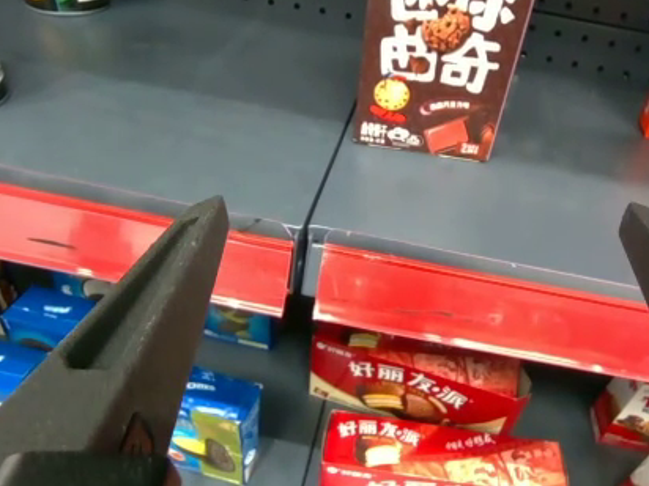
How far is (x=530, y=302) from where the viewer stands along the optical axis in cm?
23.9

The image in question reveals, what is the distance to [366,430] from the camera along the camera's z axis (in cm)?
48.8

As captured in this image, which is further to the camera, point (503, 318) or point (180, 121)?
point (180, 121)

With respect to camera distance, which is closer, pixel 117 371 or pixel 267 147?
pixel 117 371

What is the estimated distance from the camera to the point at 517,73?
0.422 metres

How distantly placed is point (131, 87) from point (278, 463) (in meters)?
0.413

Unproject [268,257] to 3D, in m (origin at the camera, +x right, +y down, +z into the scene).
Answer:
(-0.026, 0.007, 0.256)

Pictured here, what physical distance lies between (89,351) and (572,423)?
64.2 centimetres

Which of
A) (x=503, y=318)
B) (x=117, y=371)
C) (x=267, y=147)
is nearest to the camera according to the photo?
(x=117, y=371)

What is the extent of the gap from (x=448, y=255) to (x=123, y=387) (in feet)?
0.629

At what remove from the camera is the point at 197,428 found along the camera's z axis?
0.501m

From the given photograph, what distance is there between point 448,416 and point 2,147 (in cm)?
47.0

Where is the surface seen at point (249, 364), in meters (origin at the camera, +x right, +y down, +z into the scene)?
(-0.089, 0.149, 0.652)

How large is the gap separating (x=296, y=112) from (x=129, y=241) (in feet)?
0.442

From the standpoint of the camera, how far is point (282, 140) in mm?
313

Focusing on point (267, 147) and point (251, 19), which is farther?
point (251, 19)

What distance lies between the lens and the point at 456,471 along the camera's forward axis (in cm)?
45.8

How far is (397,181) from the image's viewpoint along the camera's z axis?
0.288 m

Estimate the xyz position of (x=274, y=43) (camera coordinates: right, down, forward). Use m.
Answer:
(-0.039, -0.164, 0.426)

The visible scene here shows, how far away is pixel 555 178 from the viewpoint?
0.301m

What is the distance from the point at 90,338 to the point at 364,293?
17.9cm

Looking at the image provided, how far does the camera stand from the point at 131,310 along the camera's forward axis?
9.1 cm

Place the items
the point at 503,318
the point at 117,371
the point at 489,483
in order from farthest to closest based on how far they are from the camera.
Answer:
1. the point at 489,483
2. the point at 503,318
3. the point at 117,371
